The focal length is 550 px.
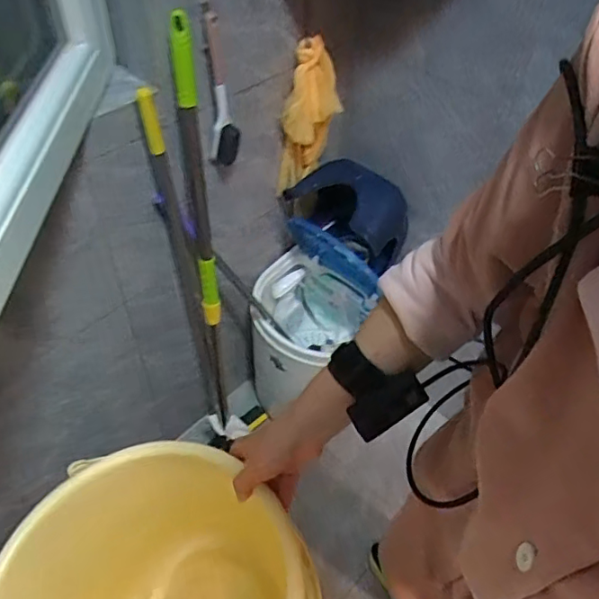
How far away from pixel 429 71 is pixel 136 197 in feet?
2.138

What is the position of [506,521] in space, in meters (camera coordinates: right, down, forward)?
(0.116, 0.124, 0.311)

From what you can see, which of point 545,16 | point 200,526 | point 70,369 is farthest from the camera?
point 70,369

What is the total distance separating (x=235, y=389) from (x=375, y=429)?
111.4cm

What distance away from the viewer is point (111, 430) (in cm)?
124.1

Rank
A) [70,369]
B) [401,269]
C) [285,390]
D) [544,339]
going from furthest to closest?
[285,390] → [70,369] → [401,269] → [544,339]

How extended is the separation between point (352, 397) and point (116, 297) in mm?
649

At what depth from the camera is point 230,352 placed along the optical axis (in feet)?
4.841

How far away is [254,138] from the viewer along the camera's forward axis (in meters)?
1.074

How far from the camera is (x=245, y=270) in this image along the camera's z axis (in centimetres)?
131.8

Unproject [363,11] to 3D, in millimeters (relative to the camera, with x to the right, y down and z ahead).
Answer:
(156, -698, 1340)

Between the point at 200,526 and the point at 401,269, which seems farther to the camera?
the point at 200,526

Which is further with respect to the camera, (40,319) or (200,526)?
(40,319)

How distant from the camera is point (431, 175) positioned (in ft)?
3.933

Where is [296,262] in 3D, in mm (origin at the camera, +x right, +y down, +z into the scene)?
(-8, -96, 1429)

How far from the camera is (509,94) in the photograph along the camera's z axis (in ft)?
3.290

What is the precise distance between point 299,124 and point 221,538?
814 millimetres

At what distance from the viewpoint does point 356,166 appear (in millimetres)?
1210

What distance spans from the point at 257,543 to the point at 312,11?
108.2 cm

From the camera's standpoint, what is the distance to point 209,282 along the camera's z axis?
1.081m

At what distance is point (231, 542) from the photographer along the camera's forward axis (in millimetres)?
817

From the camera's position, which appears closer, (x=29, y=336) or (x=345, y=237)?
(x=29, y=336)

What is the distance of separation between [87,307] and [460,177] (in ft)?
2.674
